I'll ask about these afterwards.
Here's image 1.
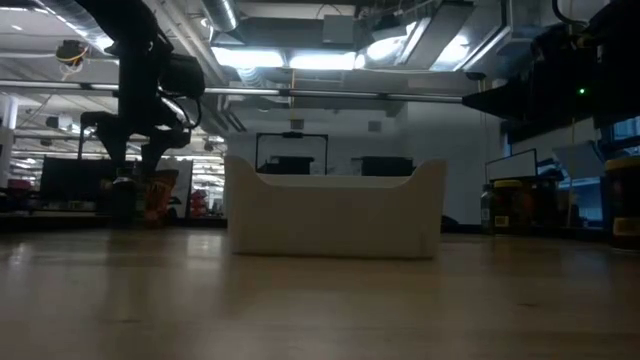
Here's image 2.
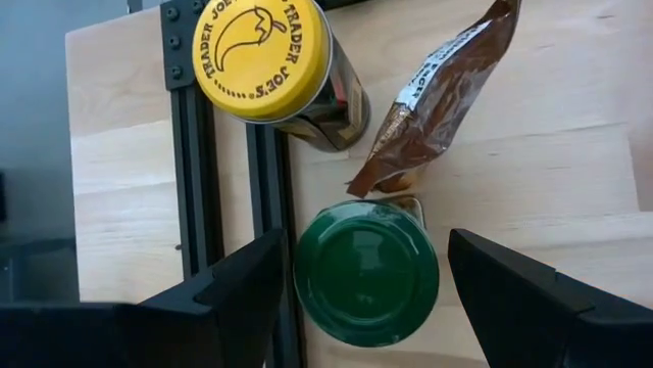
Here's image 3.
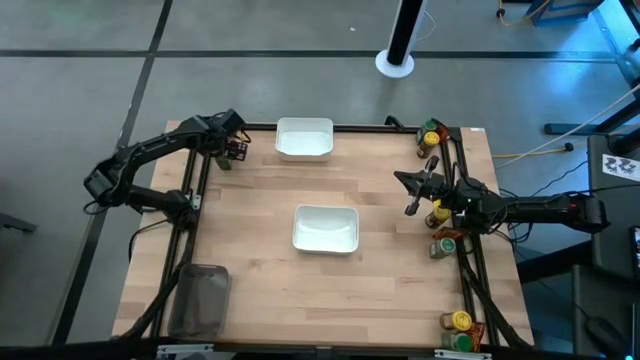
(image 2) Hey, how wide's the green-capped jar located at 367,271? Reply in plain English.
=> Probably around 1.7 in.
